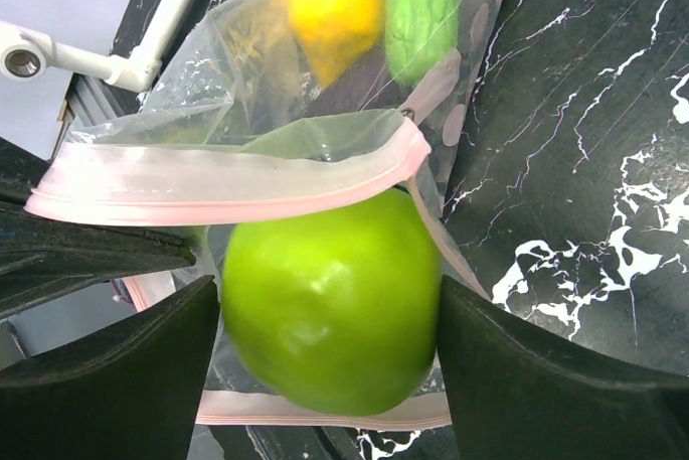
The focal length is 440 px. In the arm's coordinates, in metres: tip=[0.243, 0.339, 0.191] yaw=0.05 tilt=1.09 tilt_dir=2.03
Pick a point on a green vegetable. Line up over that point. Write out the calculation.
Green vegetable: at (418, 35)
Spot straight below the gripper: (324, 282)
Error right in the picture ≈ -0.004 m
Error up in the picture ≈ 0.127 m
Picture right, in the arm's axes = (cos(yaw), sin(yaw)) = (cos(0.05), sin(0.05)) = (0.999, 0.050)
Picture up, in the arm's axes = (-sin(yaw), cos(yaw)) = (-0.050, 0.999)
Move = error right × picture right + error up × picture up = -0.004 × (0.999, 0.050) + 0.127 × (-0.050, 0.999) = (-0.010, 0.127) m
New position = tip + move = (0.243, 0.339) + (-0.010, 0.127) = (0.233, 0.466) m
Distance to move = √((-0.010)² + 0.127²) = 0.127 m
Lined up to begin with (within 0.02 m)? 0.127 ≥ 0.02, so no
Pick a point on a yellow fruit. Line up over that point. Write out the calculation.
Yellow fruit: at (336, 8)
Spot straight below the gripper: (324, 282)
Error right in the picture ≈ -0.066 m (as if seen from straight overhead; perspective puts the point's pixel right of the landing spot)
Error up in the picture ≈ 0.173 m
Picture right, in the arm's axes = (cos(yaw), sin(yaw)) = (cos(0.05), sin(0.05)) = (0.999, 0.050)
Picture up, in the arm's axes = (-sin(yaw), cos(yaw)) = (-0.050, 0.999)
Move = error right × picture right + error up × picture up = -0.066 × (0.999, 0.050) + 0.173 × (-0.050, 0.999) = (-0.075, 0.170) m
New position = tip + move = (0.243, 0.339) + (-0.075, 0.170) = (0.168, 0.509) m
Distance to move = √((-0.075)² + 0.170²) = 0.186 m
Lined up to begin with (within 0.02 m)? 0.186 ≥ 0.02, so no
